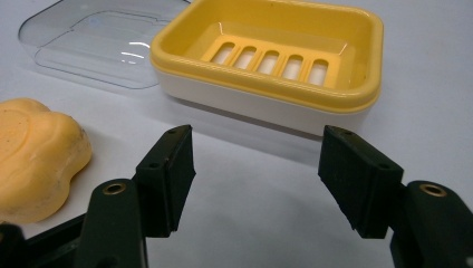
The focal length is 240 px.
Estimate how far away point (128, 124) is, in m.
0.153
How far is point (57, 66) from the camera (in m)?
0.195
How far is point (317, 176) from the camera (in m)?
0.125
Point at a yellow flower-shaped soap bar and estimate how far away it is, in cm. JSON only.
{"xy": [45, 144], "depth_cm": 10.7}
